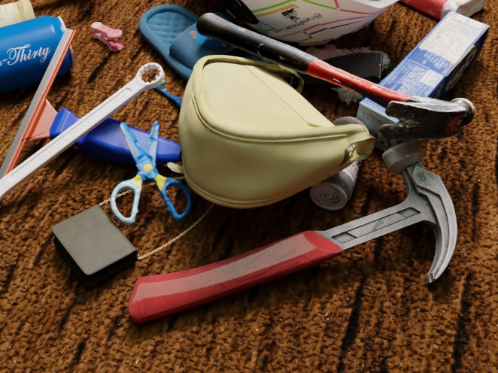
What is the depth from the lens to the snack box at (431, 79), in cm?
81.5
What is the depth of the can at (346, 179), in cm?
73.1
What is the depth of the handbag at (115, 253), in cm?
70.4
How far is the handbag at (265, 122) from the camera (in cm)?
71.9
